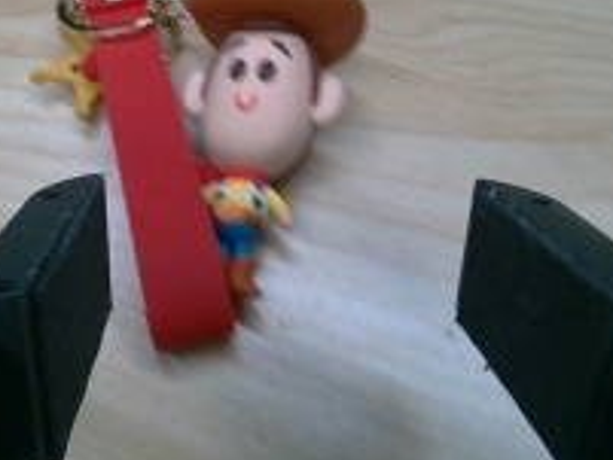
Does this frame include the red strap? Yes
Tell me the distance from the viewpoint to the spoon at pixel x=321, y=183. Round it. Not visible
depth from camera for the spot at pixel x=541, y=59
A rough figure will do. Roughly 175 millimetres
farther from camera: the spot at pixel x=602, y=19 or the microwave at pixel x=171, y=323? Microwave not found
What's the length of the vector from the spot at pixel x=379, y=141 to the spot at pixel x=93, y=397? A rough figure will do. Roughly 86 millimetres
